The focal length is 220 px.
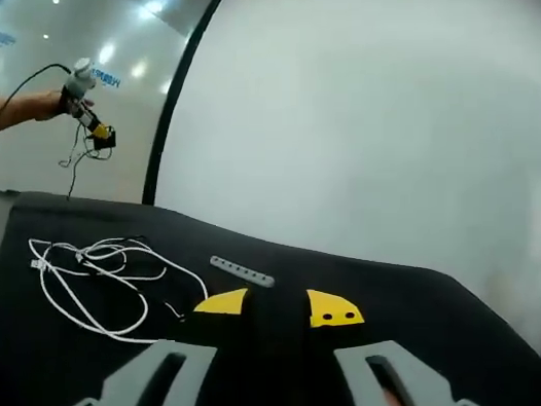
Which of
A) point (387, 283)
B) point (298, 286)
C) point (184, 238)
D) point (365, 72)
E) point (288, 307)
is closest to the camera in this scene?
point (288, 307)

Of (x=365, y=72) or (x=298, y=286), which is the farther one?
(x=365, y=72)

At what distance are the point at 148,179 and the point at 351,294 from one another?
103.8 centimetres

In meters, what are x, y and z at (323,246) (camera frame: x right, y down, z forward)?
(0.151, 0.125, 0.602)

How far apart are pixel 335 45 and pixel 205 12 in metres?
0.996

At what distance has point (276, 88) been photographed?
70.5cm

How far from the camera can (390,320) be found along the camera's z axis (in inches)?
8.32

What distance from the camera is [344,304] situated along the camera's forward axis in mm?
89

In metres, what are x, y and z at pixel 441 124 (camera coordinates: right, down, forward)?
(0.482, -0.214, 0.441)

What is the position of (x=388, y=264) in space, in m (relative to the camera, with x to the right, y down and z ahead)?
(0.310, 0.169, 0.500)

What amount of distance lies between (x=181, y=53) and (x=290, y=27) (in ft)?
2.136

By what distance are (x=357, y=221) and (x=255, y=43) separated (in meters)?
0.843

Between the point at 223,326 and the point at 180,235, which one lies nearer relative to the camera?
the point at 223,326

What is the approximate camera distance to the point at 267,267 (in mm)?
396

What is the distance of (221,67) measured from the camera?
85.1cm

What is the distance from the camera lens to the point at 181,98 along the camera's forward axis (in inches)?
38.03

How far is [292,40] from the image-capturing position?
684mm

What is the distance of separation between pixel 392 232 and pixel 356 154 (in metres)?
0.240

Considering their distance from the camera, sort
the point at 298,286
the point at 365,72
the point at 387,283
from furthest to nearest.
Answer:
the point at 365,72
the point at 387,283
the point at 298,286

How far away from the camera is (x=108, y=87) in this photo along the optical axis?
66.7 centimetres

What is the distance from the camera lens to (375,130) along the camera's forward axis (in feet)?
1.776

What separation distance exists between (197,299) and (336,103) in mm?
633

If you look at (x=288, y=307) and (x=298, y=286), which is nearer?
(x=288, y=307)
